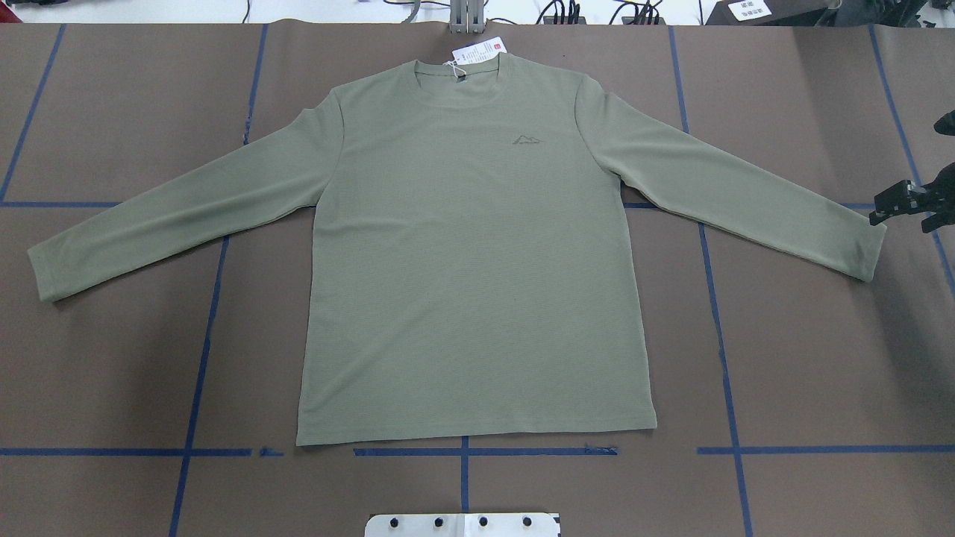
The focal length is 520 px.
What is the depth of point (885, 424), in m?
0.782
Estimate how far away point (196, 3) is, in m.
1.196
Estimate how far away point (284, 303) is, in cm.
83.2
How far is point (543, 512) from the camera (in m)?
0.722
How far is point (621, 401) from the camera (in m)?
0.782
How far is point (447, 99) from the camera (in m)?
0.970
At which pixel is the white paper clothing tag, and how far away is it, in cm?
(490, 48), 101.9 cm
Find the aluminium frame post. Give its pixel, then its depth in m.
(465, 16), 0.990 m
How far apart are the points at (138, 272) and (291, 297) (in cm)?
25.6
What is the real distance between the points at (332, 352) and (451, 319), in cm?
19.0
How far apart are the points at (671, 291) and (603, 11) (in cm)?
71.7
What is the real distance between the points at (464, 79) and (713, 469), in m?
0.778
